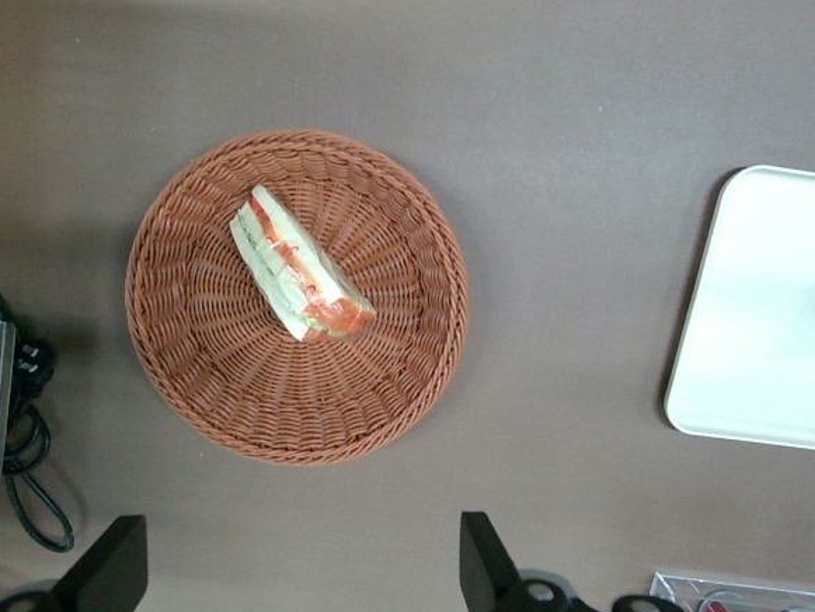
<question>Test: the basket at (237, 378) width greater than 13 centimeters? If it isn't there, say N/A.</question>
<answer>yes</answer>
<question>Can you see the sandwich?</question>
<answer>yes</answer>
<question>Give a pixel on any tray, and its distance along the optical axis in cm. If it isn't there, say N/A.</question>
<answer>(756, 315), 53 centimeters</answer>
